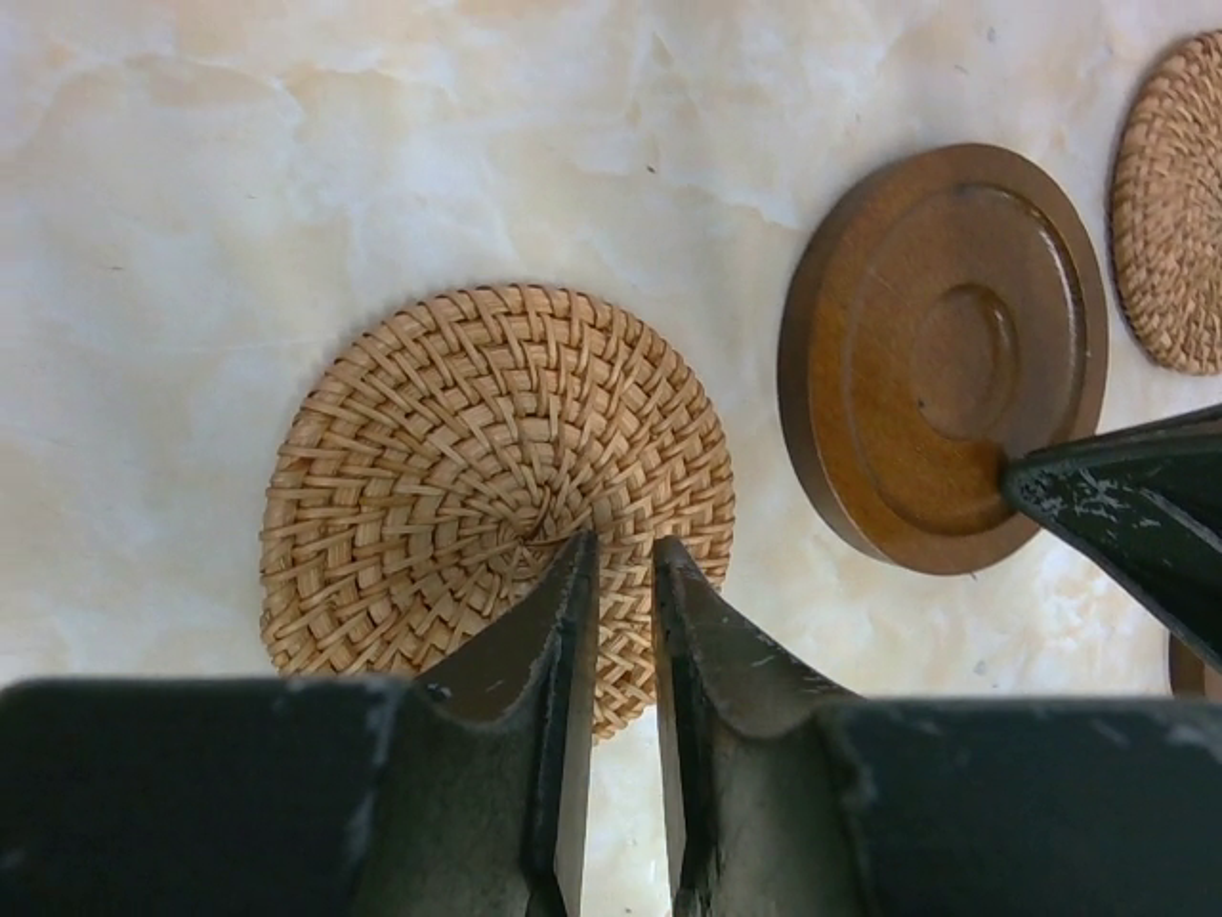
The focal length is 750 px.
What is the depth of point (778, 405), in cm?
17.7
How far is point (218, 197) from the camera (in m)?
0.124
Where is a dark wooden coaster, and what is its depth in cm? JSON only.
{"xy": [946, 354], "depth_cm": 18.9}
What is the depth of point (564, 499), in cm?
15.0
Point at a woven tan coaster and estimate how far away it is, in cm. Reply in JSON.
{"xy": [461, 459], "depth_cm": 14.1}
